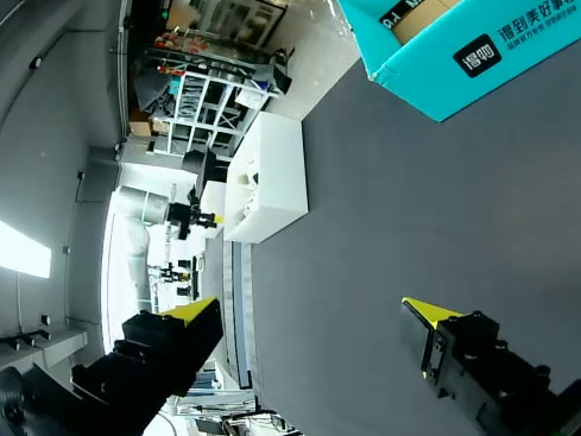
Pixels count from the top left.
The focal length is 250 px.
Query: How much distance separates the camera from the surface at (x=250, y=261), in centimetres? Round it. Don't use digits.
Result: one hundred five centimetres
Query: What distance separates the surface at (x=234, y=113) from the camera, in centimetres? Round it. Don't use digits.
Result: four hundred fifteen centimetres
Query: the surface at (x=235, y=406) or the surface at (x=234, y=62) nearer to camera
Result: the surface at (x=235, y=406)
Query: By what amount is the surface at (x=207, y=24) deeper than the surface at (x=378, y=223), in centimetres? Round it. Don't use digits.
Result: three hundred fifteen centimetres
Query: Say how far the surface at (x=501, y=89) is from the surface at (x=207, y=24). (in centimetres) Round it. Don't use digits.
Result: five hundred twenty-nine centimetres
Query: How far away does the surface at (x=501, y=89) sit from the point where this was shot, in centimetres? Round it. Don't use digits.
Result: twenty-one centimetres
